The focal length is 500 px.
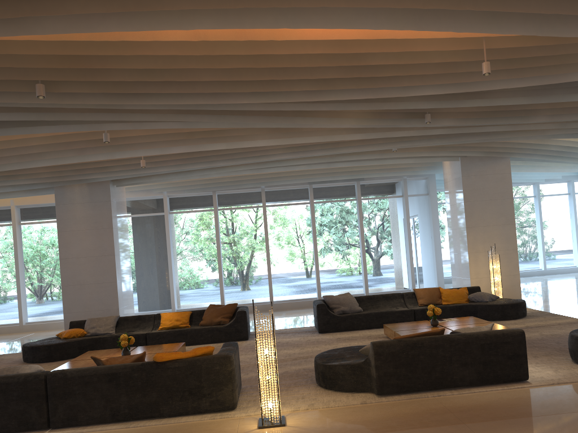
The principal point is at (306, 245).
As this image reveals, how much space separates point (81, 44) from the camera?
5.21 m

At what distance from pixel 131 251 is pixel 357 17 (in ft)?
37.5

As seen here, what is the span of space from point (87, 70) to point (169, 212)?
8.90m

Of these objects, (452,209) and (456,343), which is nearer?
(456,343)

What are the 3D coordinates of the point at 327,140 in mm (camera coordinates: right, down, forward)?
(374, -1846, 8769)

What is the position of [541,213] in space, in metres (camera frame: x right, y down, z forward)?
(8.83, -1.18, 18.83)

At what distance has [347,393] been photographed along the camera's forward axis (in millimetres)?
5488

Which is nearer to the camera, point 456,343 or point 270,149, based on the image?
point 456,343

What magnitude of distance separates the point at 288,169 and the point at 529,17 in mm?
7248

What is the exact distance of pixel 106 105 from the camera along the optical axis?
5982 mm

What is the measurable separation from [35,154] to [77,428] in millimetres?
5660

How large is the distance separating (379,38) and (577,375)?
4325 mm

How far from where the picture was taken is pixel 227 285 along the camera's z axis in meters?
14.4

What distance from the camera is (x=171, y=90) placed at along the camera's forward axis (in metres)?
5.86

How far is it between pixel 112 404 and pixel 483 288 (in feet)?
31.1

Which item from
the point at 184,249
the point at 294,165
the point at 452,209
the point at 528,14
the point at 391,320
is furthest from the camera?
the point at 184,249

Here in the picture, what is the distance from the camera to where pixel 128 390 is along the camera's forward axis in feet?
16.7

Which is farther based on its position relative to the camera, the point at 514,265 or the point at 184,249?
the point at 184,249

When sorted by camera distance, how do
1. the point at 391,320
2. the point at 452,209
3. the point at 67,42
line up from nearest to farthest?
the point at 67,42, the point at 391,320, the point at 452,209

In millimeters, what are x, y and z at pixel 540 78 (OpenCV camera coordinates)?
(3004, -2149, 6424)

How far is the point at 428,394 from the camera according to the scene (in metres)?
5.21

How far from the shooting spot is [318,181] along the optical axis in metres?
14.3

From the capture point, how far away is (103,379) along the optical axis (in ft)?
16.6
